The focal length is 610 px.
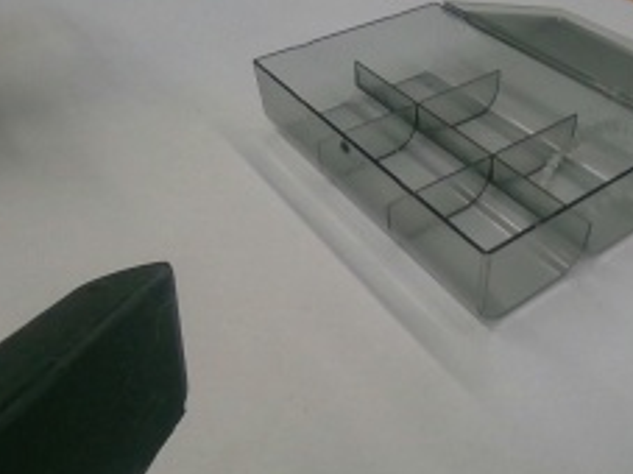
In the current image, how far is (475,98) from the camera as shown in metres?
0.335

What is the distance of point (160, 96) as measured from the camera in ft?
1.306

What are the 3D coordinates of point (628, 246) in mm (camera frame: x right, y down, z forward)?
(143, 4, 260)

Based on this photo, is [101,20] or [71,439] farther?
[101,20]

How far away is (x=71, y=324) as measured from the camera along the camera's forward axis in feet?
0.242

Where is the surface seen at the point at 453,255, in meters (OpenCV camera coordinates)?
(0.053, 0.007, 0.229)

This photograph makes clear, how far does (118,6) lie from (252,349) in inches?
14.52

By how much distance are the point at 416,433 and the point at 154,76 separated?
0.305m

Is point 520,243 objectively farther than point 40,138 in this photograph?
No

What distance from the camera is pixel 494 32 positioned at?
331mm

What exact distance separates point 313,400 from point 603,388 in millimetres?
107

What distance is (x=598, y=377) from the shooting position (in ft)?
0.701

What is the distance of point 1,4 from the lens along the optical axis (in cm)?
52.6

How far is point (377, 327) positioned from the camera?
0.244 metres

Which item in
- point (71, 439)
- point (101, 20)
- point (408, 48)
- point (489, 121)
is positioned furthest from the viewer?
point (101, 20)

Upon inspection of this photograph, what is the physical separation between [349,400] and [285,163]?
152mm

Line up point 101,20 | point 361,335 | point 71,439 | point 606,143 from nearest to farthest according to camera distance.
point 71,439 → point 361,335 → point 606,143 → point 101,20

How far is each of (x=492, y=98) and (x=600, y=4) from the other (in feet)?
0.620

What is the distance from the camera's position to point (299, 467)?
0.205 m

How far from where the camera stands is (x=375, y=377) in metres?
0.227

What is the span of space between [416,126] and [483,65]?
0.206 feet

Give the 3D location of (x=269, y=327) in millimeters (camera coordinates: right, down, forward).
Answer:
(-18, 37, 250)

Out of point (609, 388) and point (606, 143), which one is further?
point (606, 143)
